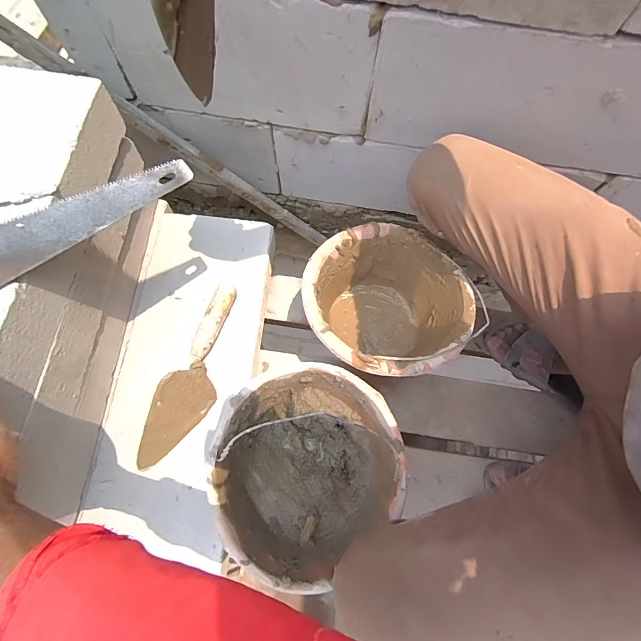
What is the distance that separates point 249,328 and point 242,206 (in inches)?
16.93

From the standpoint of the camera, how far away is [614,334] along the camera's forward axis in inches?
16.24

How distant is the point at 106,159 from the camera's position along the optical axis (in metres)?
0.455

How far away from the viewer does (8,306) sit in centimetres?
33.8

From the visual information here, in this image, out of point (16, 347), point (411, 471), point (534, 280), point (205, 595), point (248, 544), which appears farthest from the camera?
point (411, 471)

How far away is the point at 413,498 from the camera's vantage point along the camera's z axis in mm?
579

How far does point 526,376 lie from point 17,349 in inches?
29.91

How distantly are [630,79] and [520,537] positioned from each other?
0.578 metres

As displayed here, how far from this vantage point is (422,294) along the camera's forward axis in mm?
621

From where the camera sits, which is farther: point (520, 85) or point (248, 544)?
point (520, 85)

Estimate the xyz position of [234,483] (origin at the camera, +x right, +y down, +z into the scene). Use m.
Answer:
(-0.116, 0.221, 0.477)

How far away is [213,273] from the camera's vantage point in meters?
0.601

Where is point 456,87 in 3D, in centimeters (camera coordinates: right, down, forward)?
(19.6, -33.6, 50.6)

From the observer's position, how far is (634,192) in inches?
24.89

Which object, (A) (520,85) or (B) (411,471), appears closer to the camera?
(A) (520,85)

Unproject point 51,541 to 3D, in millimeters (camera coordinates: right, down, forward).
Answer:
(-153, 125, 199)

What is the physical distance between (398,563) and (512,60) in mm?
604

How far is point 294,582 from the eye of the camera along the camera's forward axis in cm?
39.5

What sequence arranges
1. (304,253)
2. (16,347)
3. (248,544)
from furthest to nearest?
1. (304,253)
2. (248,544)
3. (16,347)

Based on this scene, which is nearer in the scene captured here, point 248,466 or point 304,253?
point 248,466

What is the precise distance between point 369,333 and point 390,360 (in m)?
0.155

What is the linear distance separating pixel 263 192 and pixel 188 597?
29.98 inches

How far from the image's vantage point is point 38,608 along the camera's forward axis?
174mm
